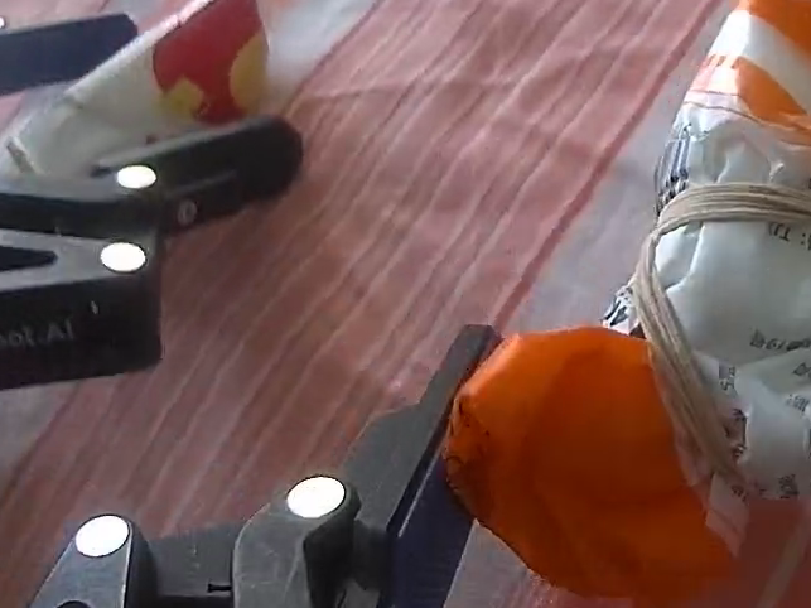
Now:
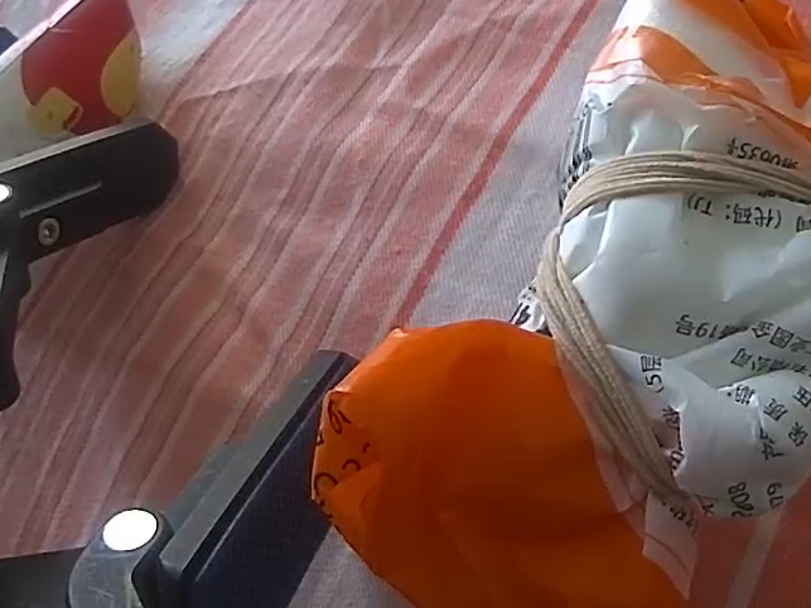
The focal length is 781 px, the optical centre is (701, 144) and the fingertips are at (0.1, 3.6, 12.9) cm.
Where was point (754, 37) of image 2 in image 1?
out of view
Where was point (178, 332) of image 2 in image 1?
[298, 308]
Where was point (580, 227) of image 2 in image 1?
[674, 243]
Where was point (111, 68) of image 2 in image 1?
[239, 65]
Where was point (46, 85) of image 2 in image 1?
[176, 75]
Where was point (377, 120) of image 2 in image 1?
[493, 132]
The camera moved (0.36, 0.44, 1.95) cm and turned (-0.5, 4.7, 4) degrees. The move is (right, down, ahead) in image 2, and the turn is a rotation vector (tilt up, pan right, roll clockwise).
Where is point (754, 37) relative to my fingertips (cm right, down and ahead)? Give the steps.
Same point in image 1: out of view, so can't triangulate
Depth by eye ≈ 11.4 cm
Right of the camera = (x - centre x) × depth / focal length = (754 - 701) × 11.4 / 781 = 0.8 cm
Down from the camera = (y - centre y) × depth / focal length = (37 - 144) × 11.4 / 781 = -1.6 cm
Offset = (right, down, depth) - fingertips = (0.8, -1.6, 11.4) - (0.1, 3.6, 12.9) = (0.7, -5.2, -1.5) cm
Between the fingers? no
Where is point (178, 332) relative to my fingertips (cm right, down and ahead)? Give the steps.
Same point in image 1: (298, 308)
Lens distortion: too large to triangulate
Depth by eye ≈ 11.3 cm
Right of the camera ≈ -9.3 cm
Down from the camera ≈ 3.4 cm
Offset = (right, down, depth) - fingertips = (-9.3, 3.4, 11.3) - (0.1, 3.6, 12.9) = (-9.4, -0.2, -1.6) cm
Between the fingers? no
